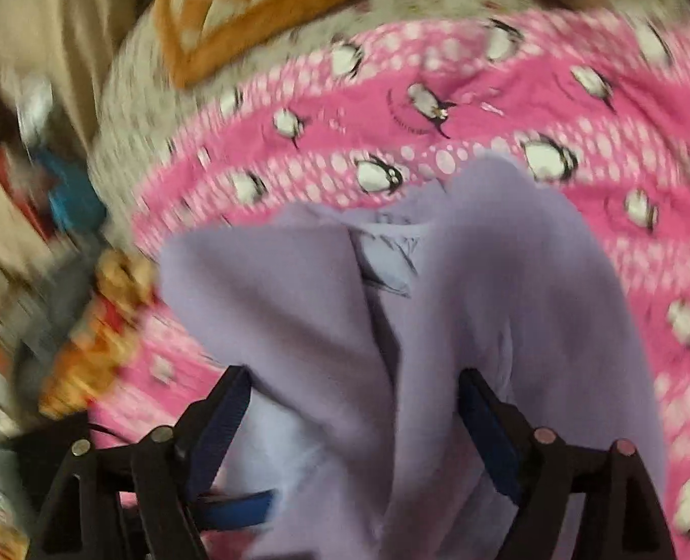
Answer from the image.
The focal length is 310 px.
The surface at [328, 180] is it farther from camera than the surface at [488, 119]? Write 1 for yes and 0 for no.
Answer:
1
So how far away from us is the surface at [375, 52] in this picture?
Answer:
About 0.247 meters from the camera.
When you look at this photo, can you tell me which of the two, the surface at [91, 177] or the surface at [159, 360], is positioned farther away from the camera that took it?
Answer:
The surface at [91, 177] is the more distant one.
